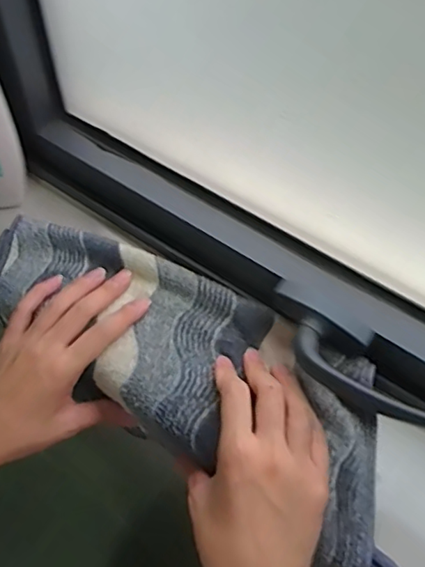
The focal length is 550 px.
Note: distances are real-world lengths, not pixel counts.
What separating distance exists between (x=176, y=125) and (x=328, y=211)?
19.9 centimetres

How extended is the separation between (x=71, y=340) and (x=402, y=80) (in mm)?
433

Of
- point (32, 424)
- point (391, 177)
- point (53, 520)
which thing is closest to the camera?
point (32, 424)

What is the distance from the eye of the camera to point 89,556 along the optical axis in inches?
55.50

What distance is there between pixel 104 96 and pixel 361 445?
38.7cm

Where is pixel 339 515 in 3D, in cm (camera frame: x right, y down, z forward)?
(8.1, 14.8, 39.2)

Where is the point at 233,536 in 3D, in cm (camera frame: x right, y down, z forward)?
(1.1, 15.2, 36.5)

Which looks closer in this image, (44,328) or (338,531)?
(338,531)

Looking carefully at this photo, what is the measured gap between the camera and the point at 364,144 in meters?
0.61

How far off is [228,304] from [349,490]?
153mm

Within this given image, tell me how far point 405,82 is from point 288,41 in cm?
13.1

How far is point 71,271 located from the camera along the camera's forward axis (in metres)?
0.48

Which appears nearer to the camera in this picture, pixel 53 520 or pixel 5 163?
pixel 5 163

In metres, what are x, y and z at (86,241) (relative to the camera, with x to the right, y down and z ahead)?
(-0.111, -0.037, 0.478)

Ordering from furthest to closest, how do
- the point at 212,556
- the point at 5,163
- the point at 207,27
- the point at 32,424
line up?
the point at 207,27
the point at 5,163
the point at 32,424
the point at 212,556

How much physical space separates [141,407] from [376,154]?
375 mm

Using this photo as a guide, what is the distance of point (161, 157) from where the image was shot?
603 millimetres

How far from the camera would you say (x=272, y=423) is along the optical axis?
395 mm

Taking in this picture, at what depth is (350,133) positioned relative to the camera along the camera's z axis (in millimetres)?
611

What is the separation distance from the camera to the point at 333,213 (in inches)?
24.90

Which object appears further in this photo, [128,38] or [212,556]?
[128,38]

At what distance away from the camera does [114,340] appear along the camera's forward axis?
44.7 cm

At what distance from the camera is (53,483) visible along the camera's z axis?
1.41 meters
